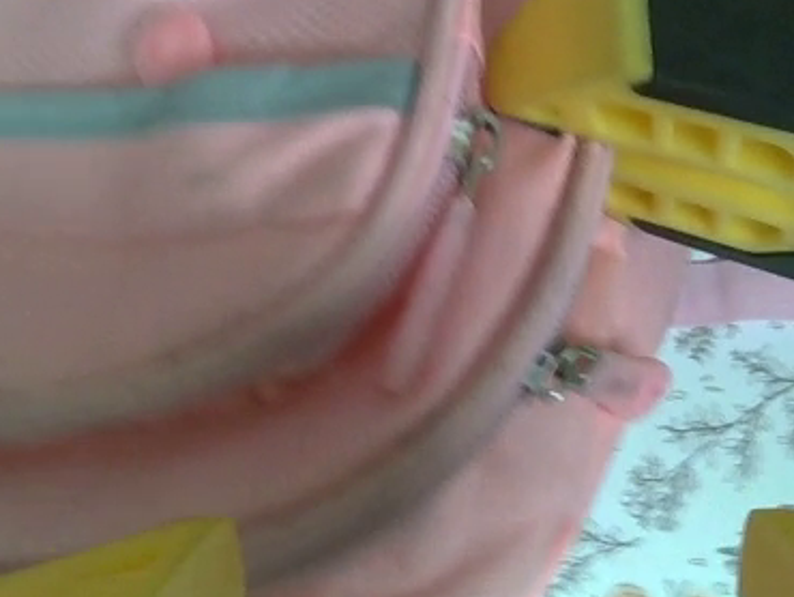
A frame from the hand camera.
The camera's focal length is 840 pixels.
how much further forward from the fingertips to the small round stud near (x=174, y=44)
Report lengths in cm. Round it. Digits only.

8

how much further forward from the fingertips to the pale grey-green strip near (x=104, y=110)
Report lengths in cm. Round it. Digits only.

7

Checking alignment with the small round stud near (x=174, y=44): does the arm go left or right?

left

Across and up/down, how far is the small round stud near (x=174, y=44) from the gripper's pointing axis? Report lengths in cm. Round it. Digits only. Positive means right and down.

-6, -4

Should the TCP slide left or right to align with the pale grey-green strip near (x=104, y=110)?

left

